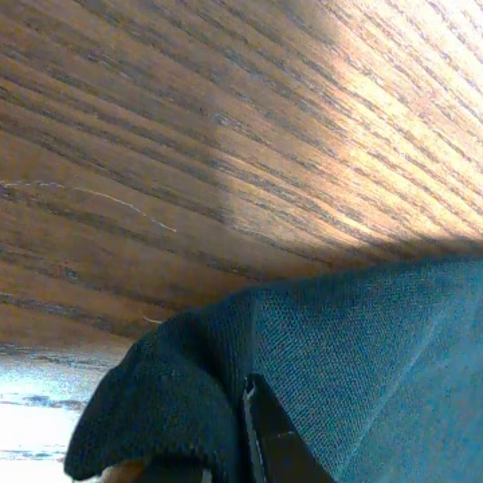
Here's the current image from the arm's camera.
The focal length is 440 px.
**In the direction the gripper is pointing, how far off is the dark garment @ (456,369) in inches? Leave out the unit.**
2.5

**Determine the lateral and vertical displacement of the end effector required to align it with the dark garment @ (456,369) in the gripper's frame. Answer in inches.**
3.6 right, 2.0 down

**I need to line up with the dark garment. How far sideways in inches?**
3.6 right

